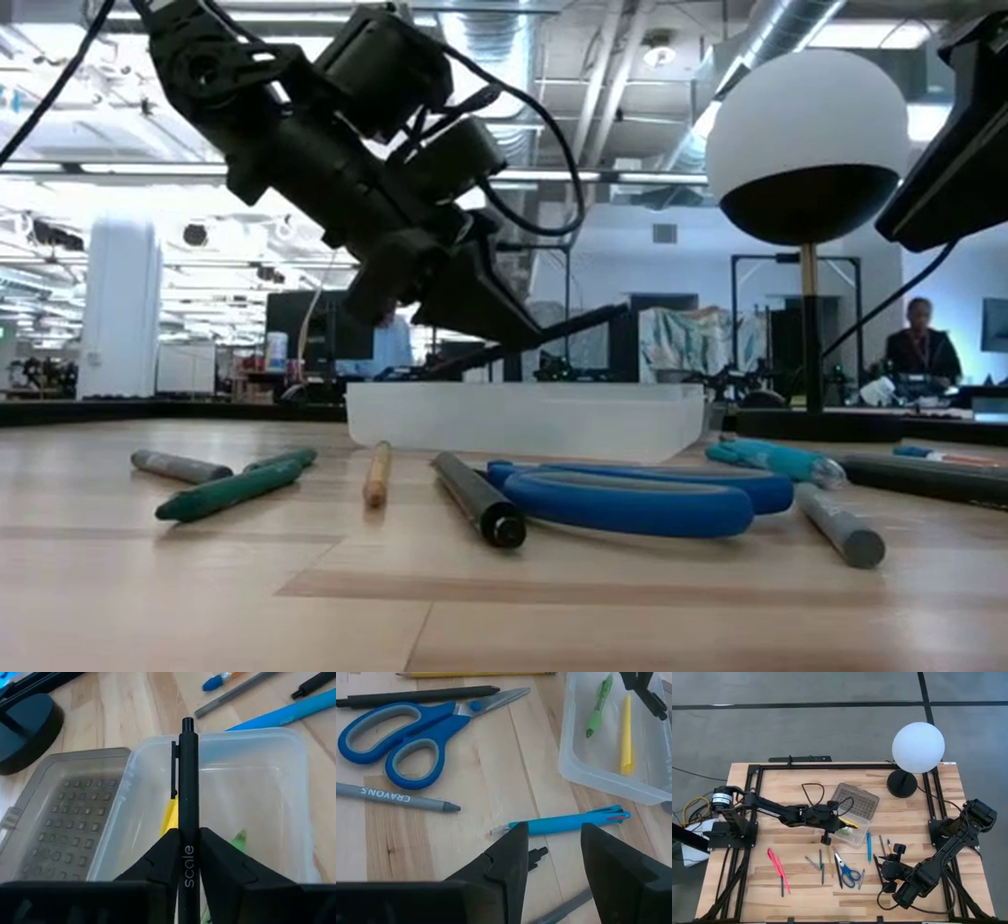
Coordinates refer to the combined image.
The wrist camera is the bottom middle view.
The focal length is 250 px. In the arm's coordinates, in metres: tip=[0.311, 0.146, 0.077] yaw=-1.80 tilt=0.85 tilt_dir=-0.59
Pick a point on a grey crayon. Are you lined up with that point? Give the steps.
Grey crayon: pixel (392, 796)
Going straight down, the gripper lands at: (497, 860)
Gap right in the picture ≈ -0.082 m
Gap up in the picture ≈ 0.039 m
Picture right, in the arm's axes = (cos(yaw), sin(yaw)) = (cos(-1.80), sin(-1.80)) = (-0.227, -0.974)
Picture up, in the arm's axes = (-sin(yaw), cos(yaw)) = (0.974, -0.227)
Move = gap right · picture right + gap up · picture up = -0.082 · (-0.227, -0.974) + 0.039 · (0.974, -0.227) = (0.057, 0.071) m
New position = tip + move = (0.311, 0.146) + (0.057, 0.071) = (0.368, 0.217) m
Length of the move = √(0.057² + 0.071²) = 0.091 m
Lined up (within 0.02 m)? 0.091 ≥ 0.02, so no
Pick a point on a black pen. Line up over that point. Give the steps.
Black pen: pixel (415, 696)
Going straight down, the gripper lands at: (497, 860)
Gap right in the picture ≈ -0.084 m
Gap up in the picture ≈ 0.136 m
Picture right, in the arm's axes = (cos(yaw), sin(yaw)) = (cos(-1.80), sin(-1.80)) = (-0.227, -0.974)
Picture up, in the arm's axes = (-sin(yaw), cos(yaw)) = (0.974, -0.227)
Move = gap right · picture right + gap up · picture up = -0.084 · (-0.227, -0.974) + 0.136 · (0.974, -0.227) = (0.152, 0.051) m
New position = tip + move = (0.311, 0.146) + (0.152, 0.051) = (0.463, 0.197) m
Length of the move = √(0.152² + 0.051²) = 0.160 m
Lined up already (within 0.02 m)? 0.160 ≥ 0.02, so no
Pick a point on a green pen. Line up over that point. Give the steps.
Green pen: pixel (595, 719)
Going straight down, the gripper lands at: (497, 860)
Gap right in the picture ≈ 0.107 m
Gap up in the picture ≈ 0.169 m
Picture right, in the arm's axes = (cos(yaw), sin(yaw)) = (cos(-1.80), sin(-1.80)) = (-0.227, -0.974)
Picture up, in the arm's axes = (-sin(yaw), cos(yaw)) = (0.974, -0.227)
Move = gap right · picture right + gap up · picture up = 0.107 · (-0.227, -0.974) + 0.169 · (0.974, -0.227) = (0.140, -0.143) m
New position = tip + move = (0.311, 0.146) + (0.140, -0.143) = (0.451, 0.003) m
Length of the move = √(0.140² + (-0.143)²) = 0.200 m
Lined up already (within 0.02 m)? 0.200 ≥ 0.02, so no
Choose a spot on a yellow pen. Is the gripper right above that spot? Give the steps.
Yellow pen: pixel (625, 735)
Going straight down, the gripper lands at: (497, 860)
Gap right in the picture ≈ 0.148 m
Gap up in the picture ≈ 0.155 m
Picture right, in the arm's axes = (cos(yaw), sin(yaw)) = (cos(-1.80), sin(-1.80)) = (-0.227, -0.974)
Picture up, in the arm's axes = (-sin(yaw), cos(yaw)) = (0.974, -0.227)
Move = gap right · picture right + gap up · picture up = 0.148 · (-0.227, -0.974) + 0.155 · (0.974, -0.227) = (0.117, -0.179) m
New position = tip + move = (0.311, 0.146) + (0.117, -0.179) = (0.428, -0.033) m
Length of the move = √(0.117² + (-0.179)²) = 0.214 m
Lined up (within 0.02 m)? 0.214 ≥ 0.02, so no
